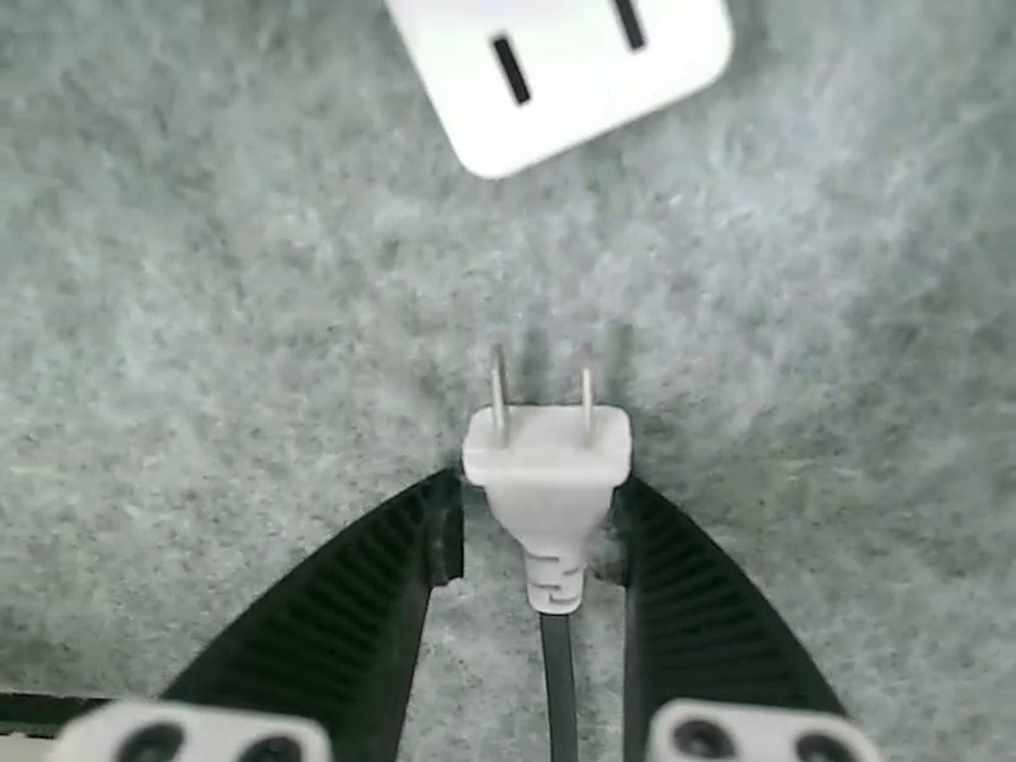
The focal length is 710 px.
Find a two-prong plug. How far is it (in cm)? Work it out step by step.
Position in the image: (548, 453)
Opposite edges: (462, 453), (608, 507)
Apparent size = √((608 − 462)² + (507 − 453)²) = 156 px
Actual size ≈ 2.3 cm
Depth = focal length × actual size ÷ apparent size = 710 × 2.3 ÷ 156 = 10.5 cm
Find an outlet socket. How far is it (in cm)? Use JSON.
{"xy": [556, 54], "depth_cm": 6.9}
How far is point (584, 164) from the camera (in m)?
0.093
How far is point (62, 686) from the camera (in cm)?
15.3
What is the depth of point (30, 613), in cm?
14.3
